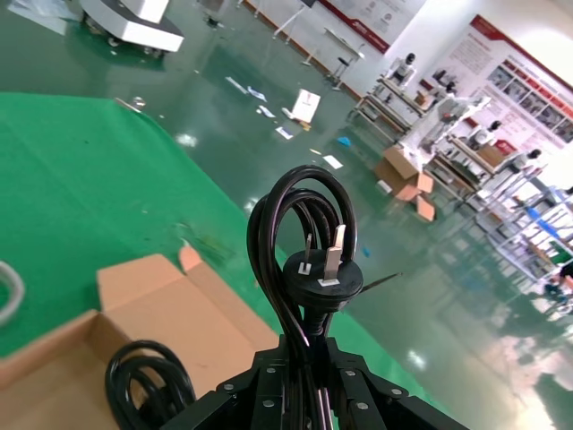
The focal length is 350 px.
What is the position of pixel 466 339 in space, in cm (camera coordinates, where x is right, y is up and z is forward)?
(152.3, -104.7, 296.9)

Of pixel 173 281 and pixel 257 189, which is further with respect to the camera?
pixel 257 189

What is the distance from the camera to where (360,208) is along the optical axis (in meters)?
3.43

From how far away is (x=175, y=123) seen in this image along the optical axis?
7.948 ft

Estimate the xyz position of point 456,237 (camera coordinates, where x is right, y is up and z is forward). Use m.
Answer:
(2.365, -0.290, 4.927)

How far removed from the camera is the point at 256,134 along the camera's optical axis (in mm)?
3147

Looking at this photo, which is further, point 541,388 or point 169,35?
point 541,388

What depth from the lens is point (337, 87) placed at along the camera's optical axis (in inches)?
282.43

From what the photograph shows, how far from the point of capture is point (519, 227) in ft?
19.69

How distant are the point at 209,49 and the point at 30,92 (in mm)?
2712

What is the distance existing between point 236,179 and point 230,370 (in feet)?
6.72

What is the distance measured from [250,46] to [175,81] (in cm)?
296.0

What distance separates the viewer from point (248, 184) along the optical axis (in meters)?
2.47

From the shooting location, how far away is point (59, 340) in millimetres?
334

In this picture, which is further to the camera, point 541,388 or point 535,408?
point 541,388

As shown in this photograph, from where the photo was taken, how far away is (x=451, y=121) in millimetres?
5084

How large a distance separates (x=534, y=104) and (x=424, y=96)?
2.22 meters
